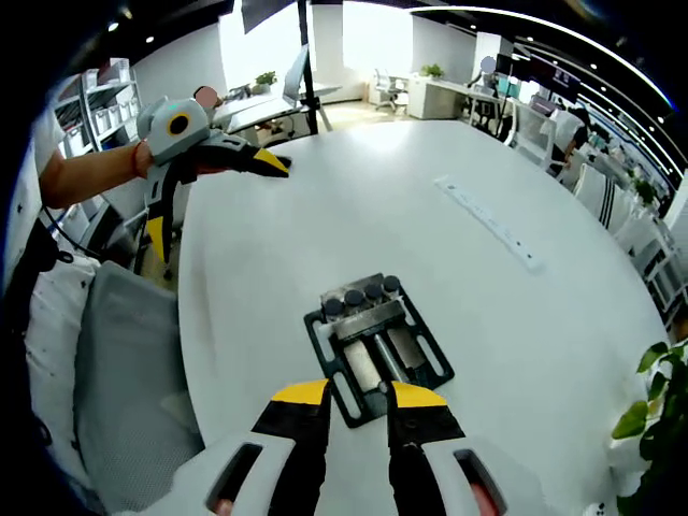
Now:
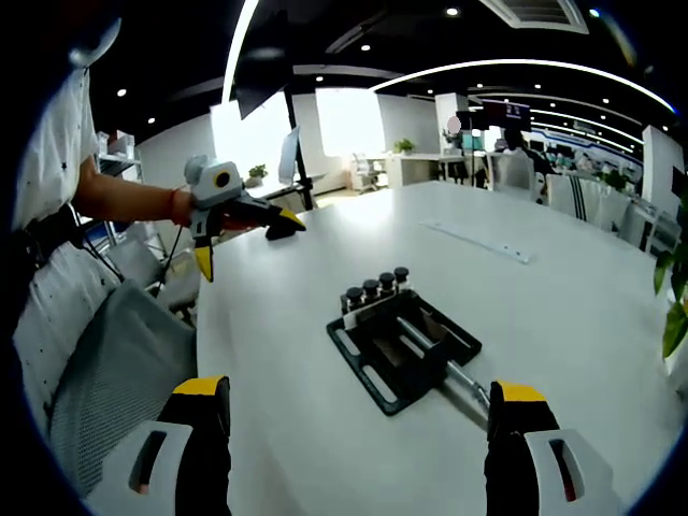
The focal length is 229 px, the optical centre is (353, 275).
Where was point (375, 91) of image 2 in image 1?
[412, 13]
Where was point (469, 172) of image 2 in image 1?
[497, 114]
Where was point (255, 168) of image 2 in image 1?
[263, 75]
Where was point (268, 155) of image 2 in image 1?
[280, 63]
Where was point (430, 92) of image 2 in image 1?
[473, 28]
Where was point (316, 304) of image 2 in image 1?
[299, 282]
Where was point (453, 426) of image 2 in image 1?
hidden
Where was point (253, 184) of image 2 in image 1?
[259, 91]
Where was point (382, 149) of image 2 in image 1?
[408, 70]
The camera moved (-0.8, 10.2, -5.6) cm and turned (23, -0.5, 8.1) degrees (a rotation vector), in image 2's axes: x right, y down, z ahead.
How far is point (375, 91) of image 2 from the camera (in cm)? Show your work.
Same point in image 1: (412, 13)
Lens distortion: too large to triangulate
Depth: about 423.6 cm
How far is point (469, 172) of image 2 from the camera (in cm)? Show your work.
Same point in image 1: (497, 114)
Lens distortion: too large to triangulate
Depth: about 371.0 cm
